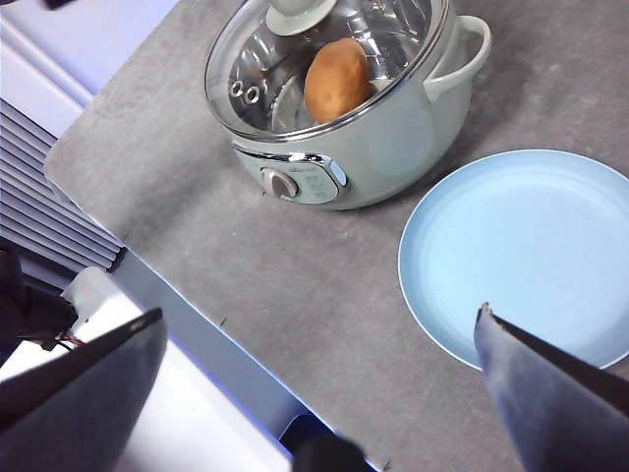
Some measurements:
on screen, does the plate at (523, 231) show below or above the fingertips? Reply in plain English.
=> The plate at (523, 231) appears above the fingertips in the photo.
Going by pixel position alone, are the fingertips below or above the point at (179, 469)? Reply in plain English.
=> The fingertips appear above the point at (179, 469) in the image.
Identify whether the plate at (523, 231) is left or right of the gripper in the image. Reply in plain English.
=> To line up with the plate at (523, 231), the gripper must shift right.
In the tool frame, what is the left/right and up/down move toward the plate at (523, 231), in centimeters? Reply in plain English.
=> Aligning the claw with the plate at (523, 231) in the tool frame takes 17.3 centimeters right and 6.4 centimeters down.
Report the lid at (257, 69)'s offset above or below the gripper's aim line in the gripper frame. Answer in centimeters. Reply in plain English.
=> For the arm to point straight at the lid at (257, 69), its up/down shift in the gripper frame is 6.5 centimeters up.
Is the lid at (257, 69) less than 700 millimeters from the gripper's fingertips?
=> Yes.
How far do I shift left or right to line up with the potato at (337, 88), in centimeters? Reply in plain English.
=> Taken left-right from the claw, the potato at (337, 88) is located 1.5 centimeters right.
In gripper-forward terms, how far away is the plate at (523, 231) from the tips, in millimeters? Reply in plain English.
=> Depth-wise, along the approach, the plate at (523, 231) lies in front of the fingers by 242 millimeters.
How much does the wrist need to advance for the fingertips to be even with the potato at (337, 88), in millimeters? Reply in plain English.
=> The approach depth from the fingertips to the potato at (337, 88) is about 330 millimeters.
